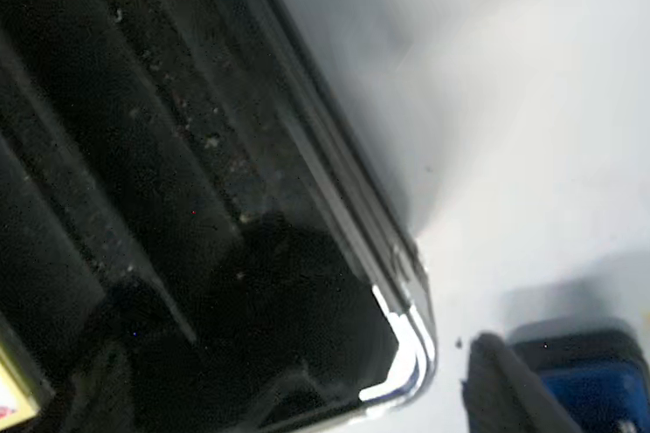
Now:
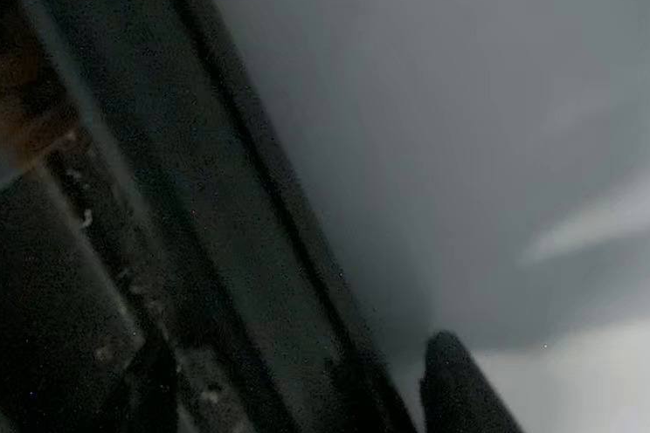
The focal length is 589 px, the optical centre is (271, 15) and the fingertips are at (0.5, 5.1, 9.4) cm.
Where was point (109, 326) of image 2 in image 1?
[138, 94]
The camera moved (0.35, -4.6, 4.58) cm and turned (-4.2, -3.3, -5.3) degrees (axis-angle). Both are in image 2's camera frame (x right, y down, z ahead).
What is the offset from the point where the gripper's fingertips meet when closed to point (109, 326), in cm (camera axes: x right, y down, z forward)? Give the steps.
In image 1: (138, 94)
Lens distortion: small
With the camera's turn undone = (138, 94) rotated by (4.2, 3.3, 5.3) degrees = (169, 39)
Parallax in y = 39 - 326 = -287 px
Pixels from centre = 39 - 15 = 24 px
Depth = (focal length × move down - pixels from centre × move ahead) / parallax = (589 × (-4.6) - 24 × 4.58) / (-287) = (-2709.4 - 109.92) / (-287) = -2819.32 / (-287) = 9.8 cm
Right of the camera ≈ -2.7 cm
Down from the camera ≈ 4.9 cm
From the fingertips = (right, down, depth) - fingertips = (-2.7, 4.9, 9.8) - (0.5, 5.1, 9.4) = (-3.2, -0.2, 0.4) cm
Between the fingers? maybe
